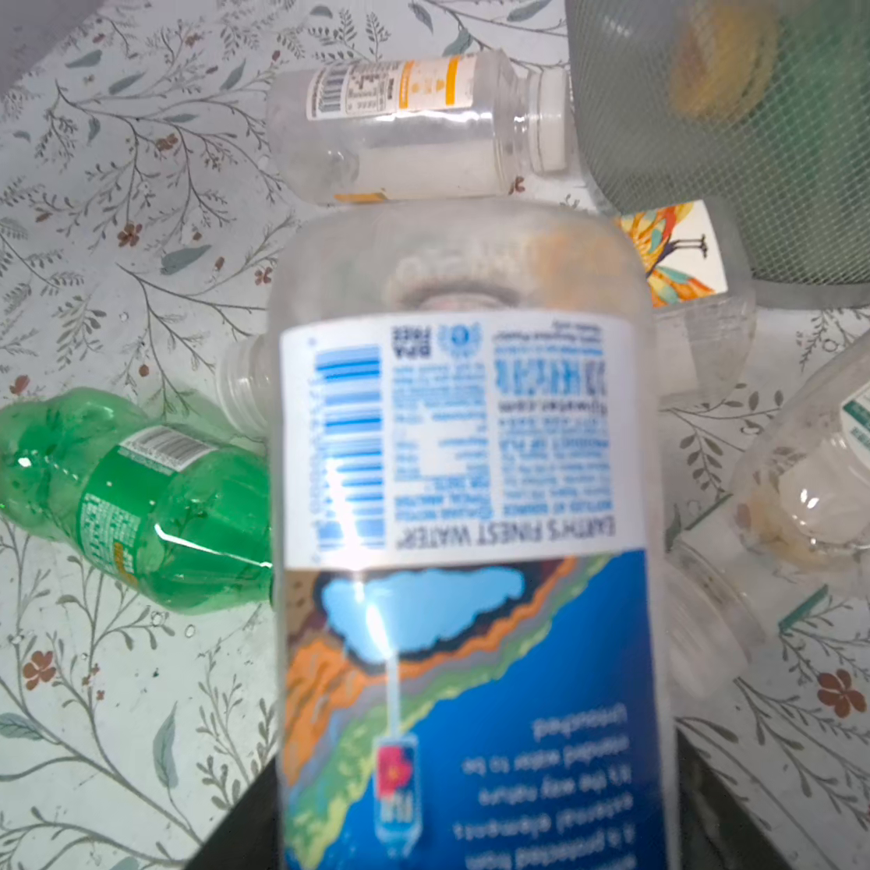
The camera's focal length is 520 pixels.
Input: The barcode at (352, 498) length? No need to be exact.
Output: around 2cm
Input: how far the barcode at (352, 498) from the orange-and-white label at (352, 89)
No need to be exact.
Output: About 25cm, straight-line.
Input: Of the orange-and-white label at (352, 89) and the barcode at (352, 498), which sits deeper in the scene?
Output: I'd go with the orange-and-white label.
